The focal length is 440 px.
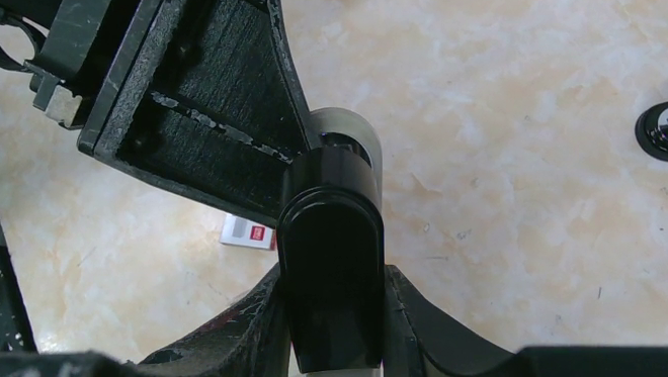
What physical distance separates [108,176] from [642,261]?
39.6 centimetres

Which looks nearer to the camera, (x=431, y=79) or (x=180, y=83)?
(x=180, y=83)

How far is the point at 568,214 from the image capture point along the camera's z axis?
0.931ft

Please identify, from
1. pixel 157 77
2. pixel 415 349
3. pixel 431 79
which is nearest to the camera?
pixel 415 349

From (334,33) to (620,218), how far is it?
0.255 meters

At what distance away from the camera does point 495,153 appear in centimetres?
30.8

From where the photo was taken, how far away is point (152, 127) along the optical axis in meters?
0.134

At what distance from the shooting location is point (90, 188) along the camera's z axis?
364 mm

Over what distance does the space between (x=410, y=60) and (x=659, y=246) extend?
0.710 feet

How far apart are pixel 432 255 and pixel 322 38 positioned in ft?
0.657

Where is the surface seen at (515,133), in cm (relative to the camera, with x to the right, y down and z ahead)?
(13.0, -3.9, 30.9)

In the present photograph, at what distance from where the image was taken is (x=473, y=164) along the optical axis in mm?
308

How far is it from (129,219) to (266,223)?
9.38 inches

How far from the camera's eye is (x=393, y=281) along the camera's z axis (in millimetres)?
123

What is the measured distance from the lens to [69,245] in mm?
351

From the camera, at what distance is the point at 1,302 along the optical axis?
13.47 inches

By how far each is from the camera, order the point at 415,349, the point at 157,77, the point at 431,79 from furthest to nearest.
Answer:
the point at 431,79, the point at 157,77, the point at 415,349

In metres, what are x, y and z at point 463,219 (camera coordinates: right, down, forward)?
(0.089, 0.022, 0.296)

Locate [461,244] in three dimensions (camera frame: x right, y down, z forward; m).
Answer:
(0.086, 0.038, 0.291)

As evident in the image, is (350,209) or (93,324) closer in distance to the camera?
(350,209)

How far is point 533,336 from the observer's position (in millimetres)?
263

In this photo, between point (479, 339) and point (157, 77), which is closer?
point (479, 339)

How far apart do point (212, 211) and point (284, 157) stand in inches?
8.17
